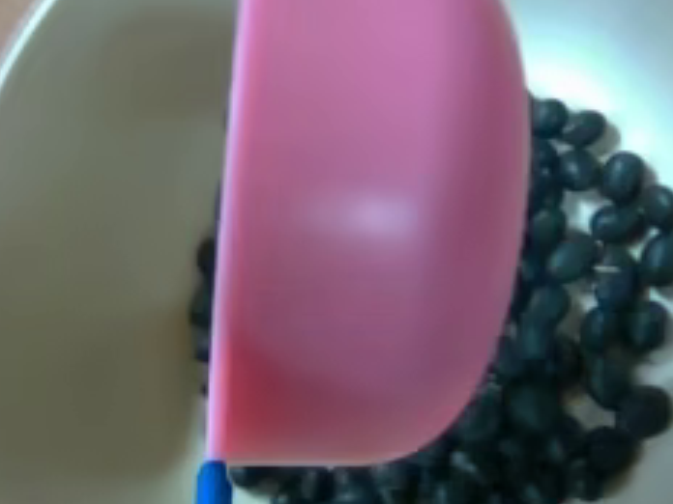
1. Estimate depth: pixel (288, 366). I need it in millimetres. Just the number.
104
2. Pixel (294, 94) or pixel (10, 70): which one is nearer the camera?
pixel (294, 94)
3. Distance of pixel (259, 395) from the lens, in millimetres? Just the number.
104
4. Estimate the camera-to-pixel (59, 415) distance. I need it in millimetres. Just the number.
202
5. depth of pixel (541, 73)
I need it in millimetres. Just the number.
216
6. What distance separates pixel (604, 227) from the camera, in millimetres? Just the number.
202
